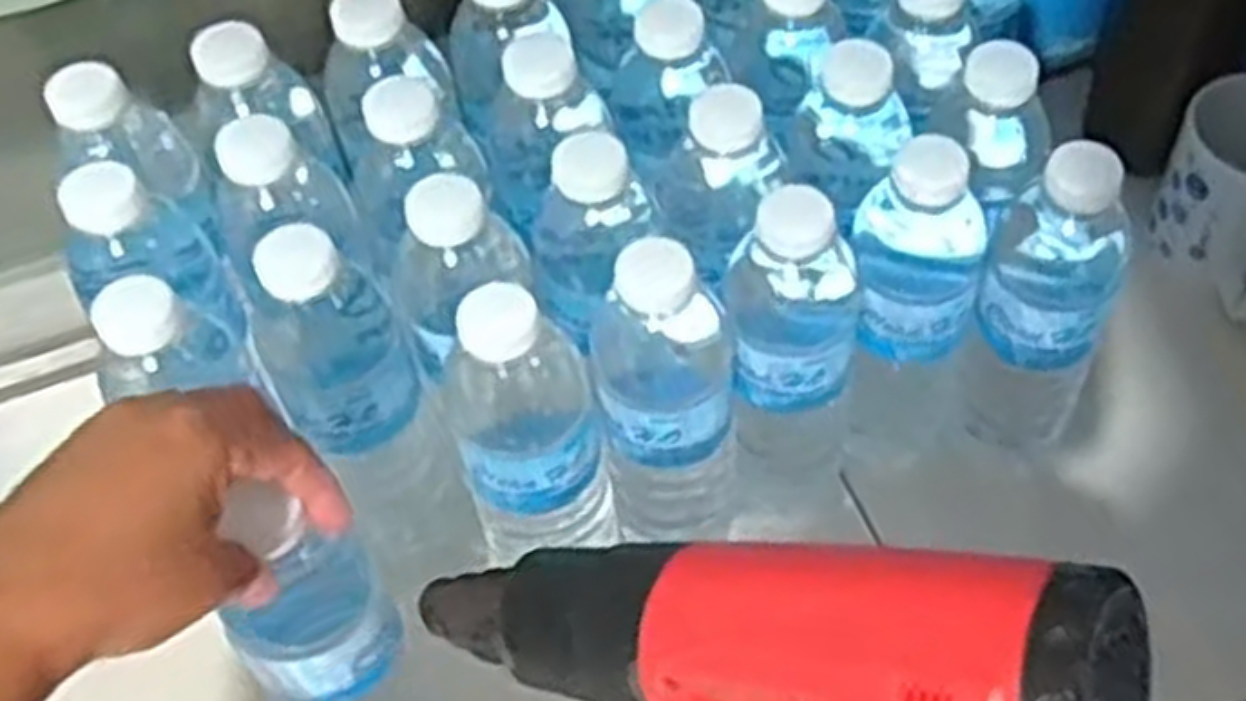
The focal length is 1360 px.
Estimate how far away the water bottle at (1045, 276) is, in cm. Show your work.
Edge pixels: (1091, 140), (996, 445)
True span ≈ 14.8 cm
Span in the image = sqrt((1091 - 996)^2 + (445 - 140)^2) = 319 px
Depth = focal length * true span / span in the image = 1360 * 14.8 / 319 = 63.1 cm
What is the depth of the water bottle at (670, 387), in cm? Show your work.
Edge pixels: (655, 236), (668, 540)
True span ≈ 13.6 cm
Span in the image = sqrt((668 - 655)^2 + (540 - 236)^2) = 304 px
Depth = focal length * true span / span in the image = 1360 * 13.6 / 304 = 60.8 cm
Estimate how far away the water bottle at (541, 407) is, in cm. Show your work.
Edge pixels: (484, 284), (561, 545)
True span ≈ 11.6 cm
Span in the image = sqrt((561 - 484)^2 + (545 - 284)^2) = 272 px
Depth = focal length * true span / span in the image = 1360 * 11.6 / 272 = 58.0 cm
